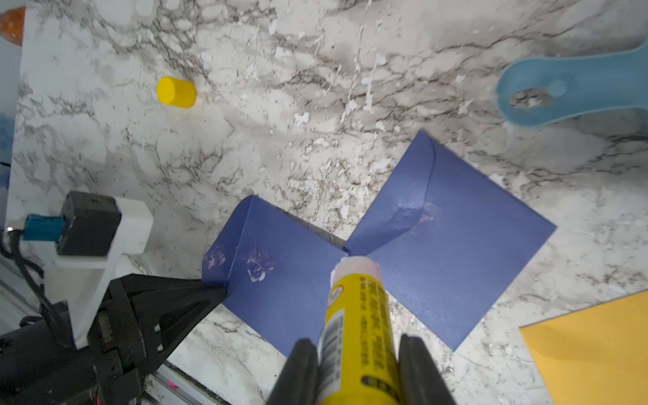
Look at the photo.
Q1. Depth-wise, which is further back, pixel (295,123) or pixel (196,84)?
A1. Pixel (196,84) is farther.

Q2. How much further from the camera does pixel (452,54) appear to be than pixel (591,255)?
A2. by 2.8 cm

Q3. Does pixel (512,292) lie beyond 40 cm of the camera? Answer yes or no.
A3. no

